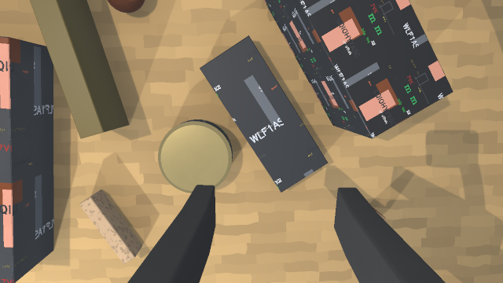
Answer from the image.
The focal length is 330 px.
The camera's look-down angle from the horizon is 82°.
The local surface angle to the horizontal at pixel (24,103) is 90°.
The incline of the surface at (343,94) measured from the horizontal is 89°.
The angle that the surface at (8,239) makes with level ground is 2°.
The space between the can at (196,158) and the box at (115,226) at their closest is 8.4 centimeters.
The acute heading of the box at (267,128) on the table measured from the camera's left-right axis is 57°.
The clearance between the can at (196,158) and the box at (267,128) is 1.8 centimeters.
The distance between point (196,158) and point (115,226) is 13.0 centimeters.
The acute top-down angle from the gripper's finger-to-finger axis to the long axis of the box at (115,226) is 57°.
